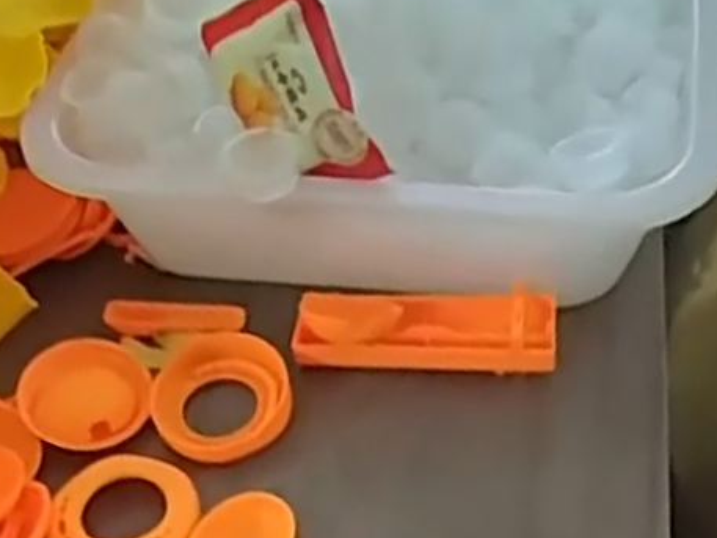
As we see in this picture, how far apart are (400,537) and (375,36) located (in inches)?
8.20

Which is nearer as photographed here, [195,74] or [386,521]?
[386,521]

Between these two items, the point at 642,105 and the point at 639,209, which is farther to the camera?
the point at 642,105

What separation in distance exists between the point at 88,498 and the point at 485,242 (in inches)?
7.22

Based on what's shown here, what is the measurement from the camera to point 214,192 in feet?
1.475

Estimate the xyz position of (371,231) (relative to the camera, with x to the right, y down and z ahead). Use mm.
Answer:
(5, -15, 463)

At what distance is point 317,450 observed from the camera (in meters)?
0.469

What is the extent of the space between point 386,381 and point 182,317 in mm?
98

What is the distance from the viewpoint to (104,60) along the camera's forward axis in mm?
515

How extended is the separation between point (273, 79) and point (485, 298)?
0.434ft

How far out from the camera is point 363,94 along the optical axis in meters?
0.485

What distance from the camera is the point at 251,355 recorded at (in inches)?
19.52

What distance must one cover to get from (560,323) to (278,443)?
133 millimetres

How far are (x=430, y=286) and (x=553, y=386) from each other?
6.8cm

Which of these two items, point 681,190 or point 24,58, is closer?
point 681,190

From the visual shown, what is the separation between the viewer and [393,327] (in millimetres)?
494

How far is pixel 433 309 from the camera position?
50.2 centimetres

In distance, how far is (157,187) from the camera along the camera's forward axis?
18.10 inches

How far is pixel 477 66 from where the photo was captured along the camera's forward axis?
0.507 metres

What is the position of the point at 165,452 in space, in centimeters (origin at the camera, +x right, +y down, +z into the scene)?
(-7.8, 7.4, 46.7)

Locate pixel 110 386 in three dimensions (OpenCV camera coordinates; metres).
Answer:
(-0.104, 0.049, 0.486)
